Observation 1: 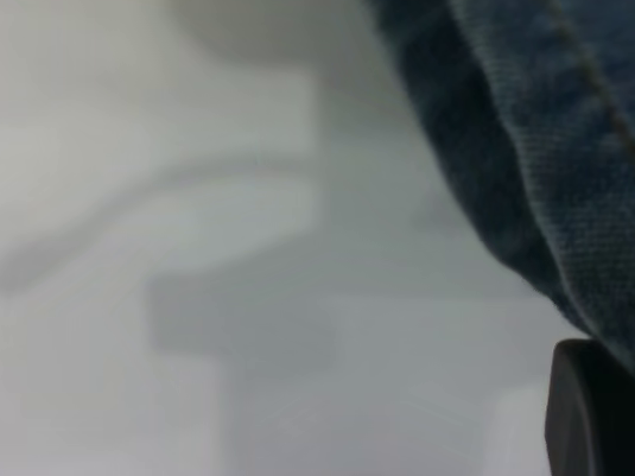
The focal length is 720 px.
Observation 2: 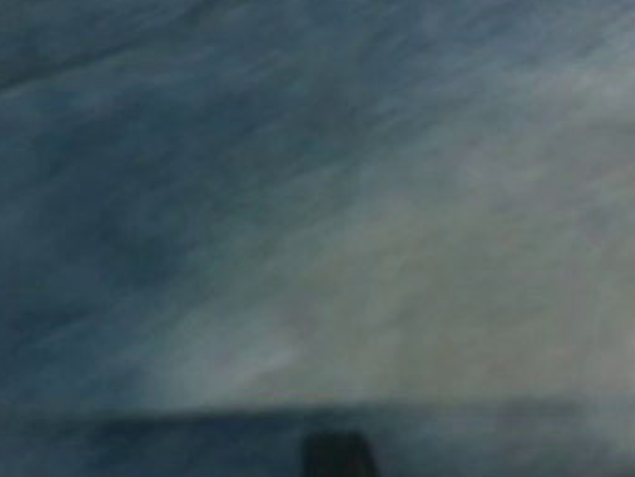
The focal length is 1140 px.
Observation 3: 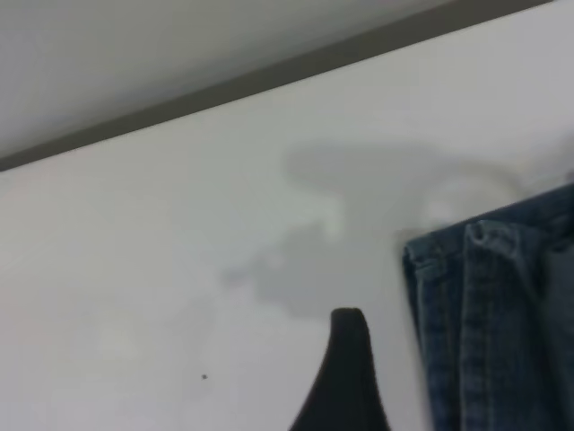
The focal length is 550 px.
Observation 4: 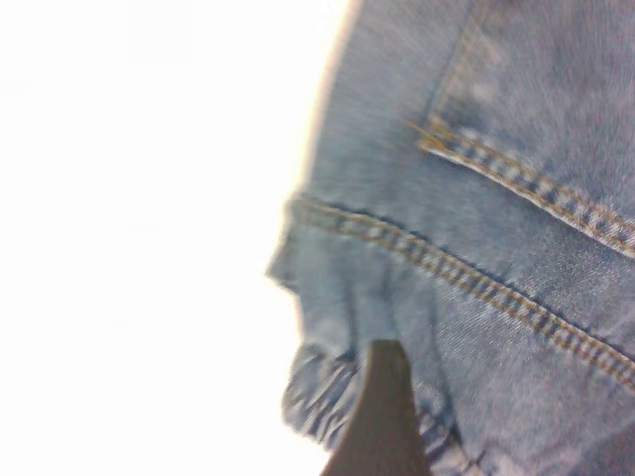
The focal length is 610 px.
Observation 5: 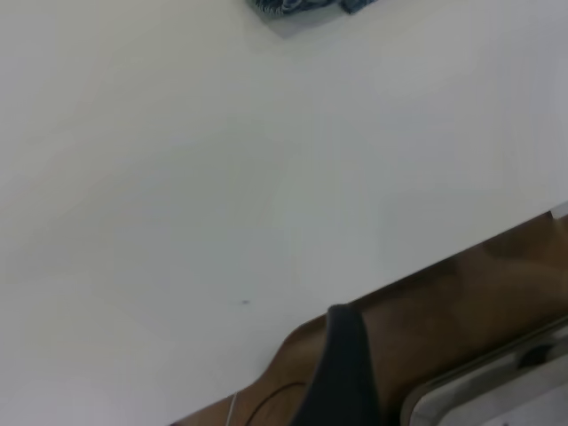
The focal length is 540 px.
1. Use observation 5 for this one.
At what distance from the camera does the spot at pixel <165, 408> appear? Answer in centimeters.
40.7 centimeters
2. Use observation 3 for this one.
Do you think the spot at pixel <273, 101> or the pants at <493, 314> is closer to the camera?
The pants at <493, 314>
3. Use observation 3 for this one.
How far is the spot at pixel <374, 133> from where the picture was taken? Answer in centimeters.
37.3 centimeters
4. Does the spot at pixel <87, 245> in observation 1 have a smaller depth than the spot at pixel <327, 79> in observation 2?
Yep
